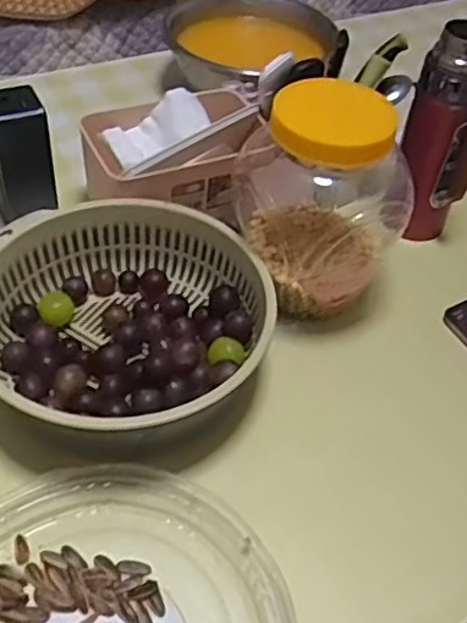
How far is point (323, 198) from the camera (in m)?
0.52
